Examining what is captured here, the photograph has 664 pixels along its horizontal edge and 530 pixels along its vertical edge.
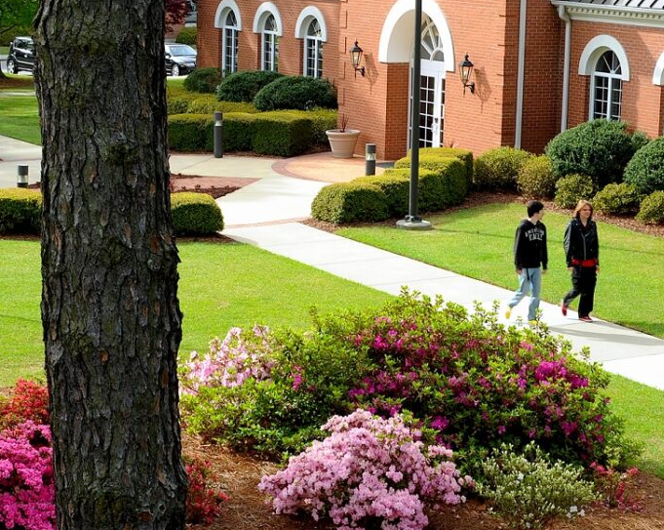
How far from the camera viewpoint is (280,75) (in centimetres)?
3725

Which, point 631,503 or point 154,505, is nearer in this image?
point 154,505

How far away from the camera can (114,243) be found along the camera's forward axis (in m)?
3.99

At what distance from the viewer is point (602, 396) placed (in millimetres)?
11405

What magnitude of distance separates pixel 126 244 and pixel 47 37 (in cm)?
60

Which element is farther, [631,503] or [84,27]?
[631,503]

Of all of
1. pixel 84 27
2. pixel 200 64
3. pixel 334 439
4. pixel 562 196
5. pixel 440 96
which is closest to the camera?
pixel 84 27

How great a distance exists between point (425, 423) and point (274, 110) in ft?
81.1

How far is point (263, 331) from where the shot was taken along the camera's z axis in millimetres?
11751

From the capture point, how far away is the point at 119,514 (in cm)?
409

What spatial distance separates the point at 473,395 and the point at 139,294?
23.0ft

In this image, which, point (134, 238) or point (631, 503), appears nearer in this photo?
point (134, 238)

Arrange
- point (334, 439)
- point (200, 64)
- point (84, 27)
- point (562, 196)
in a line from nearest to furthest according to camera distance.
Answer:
point (84, 27) → point (334, 439) → point (562, 196) → point (200, 64)

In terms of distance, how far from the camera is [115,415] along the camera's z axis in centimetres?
406

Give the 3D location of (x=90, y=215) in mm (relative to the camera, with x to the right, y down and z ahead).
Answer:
(-663, -136, 3989)

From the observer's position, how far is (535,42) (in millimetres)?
27829

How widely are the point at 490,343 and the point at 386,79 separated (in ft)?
67.8

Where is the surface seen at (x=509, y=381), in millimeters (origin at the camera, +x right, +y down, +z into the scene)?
(1354, 885, 10919)

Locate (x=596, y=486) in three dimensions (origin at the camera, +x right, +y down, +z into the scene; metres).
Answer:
(1.99, 1.67, 10.75)

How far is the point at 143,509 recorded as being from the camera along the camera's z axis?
410cm

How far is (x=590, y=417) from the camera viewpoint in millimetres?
10987

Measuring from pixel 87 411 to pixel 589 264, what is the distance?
13.5 metres

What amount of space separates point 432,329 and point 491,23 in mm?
17377
